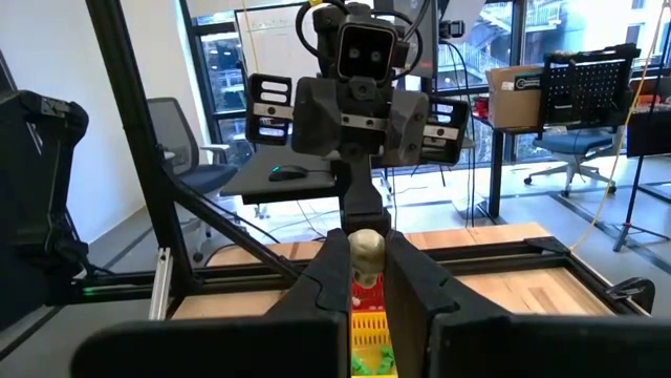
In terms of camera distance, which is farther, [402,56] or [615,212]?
[615,212]

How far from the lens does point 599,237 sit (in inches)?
88.59

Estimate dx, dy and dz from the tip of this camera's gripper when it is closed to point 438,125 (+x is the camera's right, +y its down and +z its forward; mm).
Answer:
(73, -72, 182)

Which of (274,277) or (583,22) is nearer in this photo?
(274,277)

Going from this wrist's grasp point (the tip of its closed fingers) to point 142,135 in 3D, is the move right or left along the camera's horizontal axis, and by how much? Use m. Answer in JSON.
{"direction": "left", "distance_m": 0.338}

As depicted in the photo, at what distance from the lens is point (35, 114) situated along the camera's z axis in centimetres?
62.1

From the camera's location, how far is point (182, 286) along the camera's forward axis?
644 millimetres

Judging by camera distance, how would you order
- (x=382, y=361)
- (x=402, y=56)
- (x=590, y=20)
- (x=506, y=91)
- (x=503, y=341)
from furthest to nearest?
1. (x=590, y=20)
2. (x=506, y=91)
3. (x=382, y=361)
4. (x=402, y=56)
5. (x=503, y=341)

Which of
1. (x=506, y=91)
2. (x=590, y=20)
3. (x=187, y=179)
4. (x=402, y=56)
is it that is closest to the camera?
(x=402, y=56)

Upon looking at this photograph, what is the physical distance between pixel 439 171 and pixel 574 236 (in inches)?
60.99

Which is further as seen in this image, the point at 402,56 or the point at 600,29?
the point at 600,29

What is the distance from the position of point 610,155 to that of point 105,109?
437.5 cm

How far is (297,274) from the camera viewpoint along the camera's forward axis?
2.089 feet

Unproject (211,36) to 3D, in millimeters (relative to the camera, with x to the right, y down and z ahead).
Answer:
(-1271, -1474, 3266)

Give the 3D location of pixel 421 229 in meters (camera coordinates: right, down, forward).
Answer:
(0.607, 0.312, 2.580)

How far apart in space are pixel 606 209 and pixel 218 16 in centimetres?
373.5

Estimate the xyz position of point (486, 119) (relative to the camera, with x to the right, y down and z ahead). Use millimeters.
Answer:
(1039, -496, 2425)

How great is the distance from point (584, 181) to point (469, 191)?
1.077 meters

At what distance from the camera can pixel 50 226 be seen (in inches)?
24.32

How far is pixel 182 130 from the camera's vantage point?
2.624 metres

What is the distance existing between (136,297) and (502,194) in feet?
9.883

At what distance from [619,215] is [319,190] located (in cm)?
257.2

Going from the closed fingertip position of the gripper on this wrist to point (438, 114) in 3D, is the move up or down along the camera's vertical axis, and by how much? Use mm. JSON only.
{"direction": "up", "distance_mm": 82}

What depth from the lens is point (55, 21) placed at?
2372mm

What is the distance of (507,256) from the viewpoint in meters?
0.658

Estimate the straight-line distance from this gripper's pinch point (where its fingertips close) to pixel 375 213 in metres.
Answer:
0.478

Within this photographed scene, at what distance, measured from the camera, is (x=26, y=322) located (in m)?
1.933
